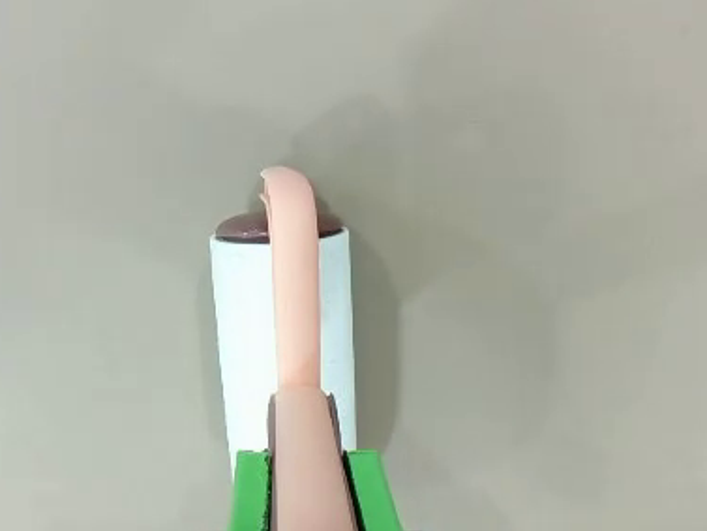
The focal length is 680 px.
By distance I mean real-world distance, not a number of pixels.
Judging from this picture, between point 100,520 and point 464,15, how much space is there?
0.261 m

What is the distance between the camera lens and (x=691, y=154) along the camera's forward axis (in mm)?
215

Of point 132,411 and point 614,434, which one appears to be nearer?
point 614,434

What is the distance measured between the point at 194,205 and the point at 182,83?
0.146 ft

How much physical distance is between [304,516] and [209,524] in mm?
180

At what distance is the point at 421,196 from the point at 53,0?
0.158 metres

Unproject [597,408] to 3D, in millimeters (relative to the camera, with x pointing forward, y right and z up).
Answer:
(239, 92, -52)

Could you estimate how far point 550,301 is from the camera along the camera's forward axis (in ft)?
0.764

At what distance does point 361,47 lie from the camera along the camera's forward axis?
0.222m

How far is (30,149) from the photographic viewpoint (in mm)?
245

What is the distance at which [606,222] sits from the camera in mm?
224

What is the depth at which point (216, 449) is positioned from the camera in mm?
264

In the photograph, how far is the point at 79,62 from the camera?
0.235 meters

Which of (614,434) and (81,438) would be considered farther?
(81,438)

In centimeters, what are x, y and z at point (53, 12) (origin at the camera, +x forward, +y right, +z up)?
(23.1, -11.4, 9.9)

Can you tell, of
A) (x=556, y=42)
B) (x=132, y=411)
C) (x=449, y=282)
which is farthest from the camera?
(x=132, y=411)

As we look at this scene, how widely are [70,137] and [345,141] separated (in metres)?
0.106

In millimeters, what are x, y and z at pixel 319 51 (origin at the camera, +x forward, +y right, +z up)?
(224, -11, 73)

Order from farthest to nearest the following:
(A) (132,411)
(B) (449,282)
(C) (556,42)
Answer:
(A) (132,411) > (B) (449,282) > (C) (556,42)

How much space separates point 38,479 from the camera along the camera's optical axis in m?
0.282

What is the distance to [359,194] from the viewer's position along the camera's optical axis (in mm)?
233

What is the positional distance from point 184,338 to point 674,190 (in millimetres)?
188

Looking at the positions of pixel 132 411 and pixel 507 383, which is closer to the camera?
pixel 507 383
